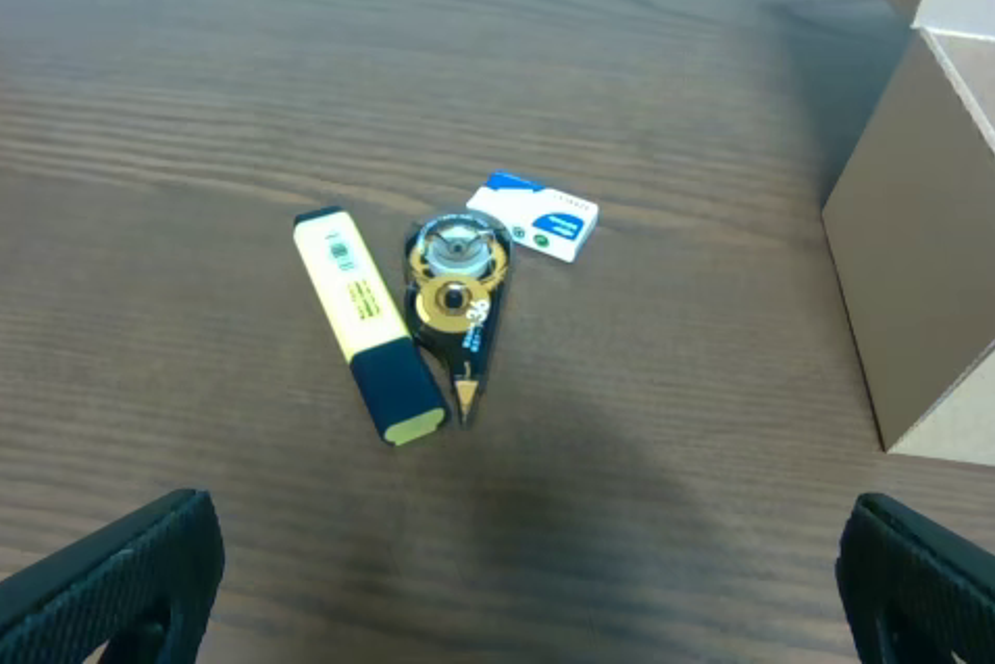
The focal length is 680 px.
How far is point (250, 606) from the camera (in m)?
0.200
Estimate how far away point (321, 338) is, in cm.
26.6
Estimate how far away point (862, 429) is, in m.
0.257
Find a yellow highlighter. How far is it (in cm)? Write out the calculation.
Position in the image: (402, 396)
Opposite edges: (337, 336), (396, 310)
Apparent size = sqrt((396 - 337)^2 + (336 - 310)^2) = 64 px
True size: about 2.4 cm
Distance = focal length * true size / apparent size = 680 * 2.4 / 64 = 25.5 cm
